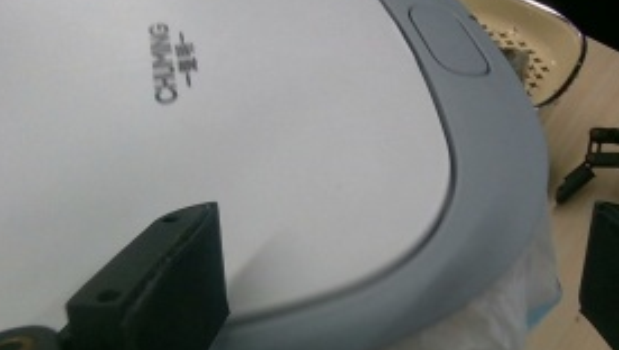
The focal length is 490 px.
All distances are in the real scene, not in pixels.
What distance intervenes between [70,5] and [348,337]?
146mm

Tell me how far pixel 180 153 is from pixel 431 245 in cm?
7.2

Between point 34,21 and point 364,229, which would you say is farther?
point 34,21

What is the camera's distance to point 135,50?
0.533 ft

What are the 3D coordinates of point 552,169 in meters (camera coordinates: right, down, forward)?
(0.237, -0.006, 0.455)

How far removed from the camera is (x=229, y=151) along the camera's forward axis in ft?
0.454

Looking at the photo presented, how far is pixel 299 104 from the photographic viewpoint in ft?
0.489

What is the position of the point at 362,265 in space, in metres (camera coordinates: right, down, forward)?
(0.013, 0.022, 0.117)

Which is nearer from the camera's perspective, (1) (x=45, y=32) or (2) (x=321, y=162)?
(2) (x=321, y=162)

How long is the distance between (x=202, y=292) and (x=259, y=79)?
87mm

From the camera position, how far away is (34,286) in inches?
3.90

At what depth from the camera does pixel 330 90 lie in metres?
0.152

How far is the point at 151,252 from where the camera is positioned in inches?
2.98

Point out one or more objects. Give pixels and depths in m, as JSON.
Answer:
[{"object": "cream container", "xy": [539, 37], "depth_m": 0.402}]

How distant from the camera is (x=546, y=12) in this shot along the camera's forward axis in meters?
0.396

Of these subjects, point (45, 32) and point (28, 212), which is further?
point (45, 32)

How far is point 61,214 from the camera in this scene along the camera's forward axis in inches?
4.49

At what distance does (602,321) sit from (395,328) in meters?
0.044
